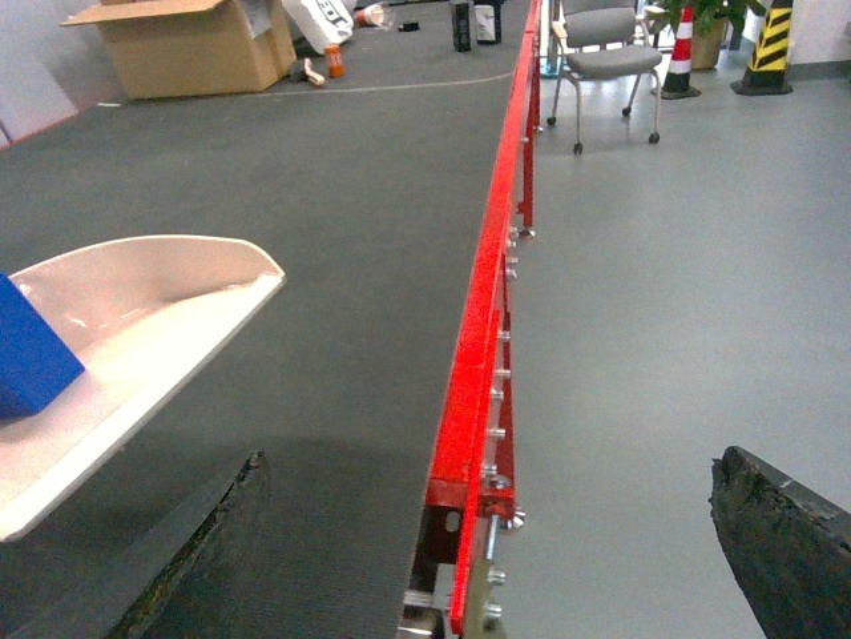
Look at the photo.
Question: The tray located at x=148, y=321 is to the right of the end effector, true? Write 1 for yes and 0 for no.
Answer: 0

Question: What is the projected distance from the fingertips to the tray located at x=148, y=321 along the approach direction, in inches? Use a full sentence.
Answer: The axial distance from the jaws to the tray located at x=148, y=321 is 10.2 inches.

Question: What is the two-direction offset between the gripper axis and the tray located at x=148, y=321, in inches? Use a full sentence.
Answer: In the gripper's own frame, pointing the fingers straight at the tray located at x=148, y=321 calls for a shift of 8.8 inches to the left and 4.6 inches down.

